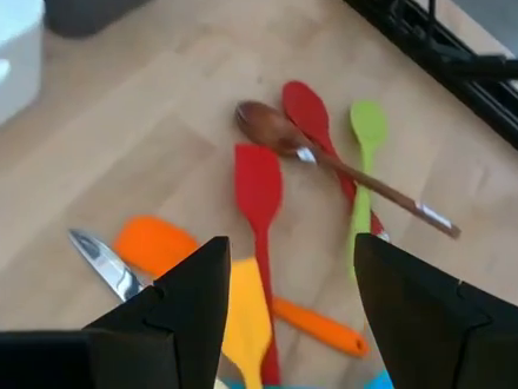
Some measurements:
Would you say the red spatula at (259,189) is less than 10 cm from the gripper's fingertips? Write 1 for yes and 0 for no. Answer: 0
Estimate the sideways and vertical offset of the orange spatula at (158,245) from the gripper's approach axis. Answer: left by 7.7 cm; down by 7.7 cm
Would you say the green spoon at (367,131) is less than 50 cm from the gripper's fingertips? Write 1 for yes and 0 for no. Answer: 1
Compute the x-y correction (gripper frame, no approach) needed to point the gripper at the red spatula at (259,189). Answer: left by 0.6 cm; down by 5.1 cm
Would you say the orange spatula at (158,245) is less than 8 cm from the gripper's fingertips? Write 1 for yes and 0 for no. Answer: 0
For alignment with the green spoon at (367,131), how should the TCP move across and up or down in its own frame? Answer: right by 10.1 cm; down by 2.7 cm
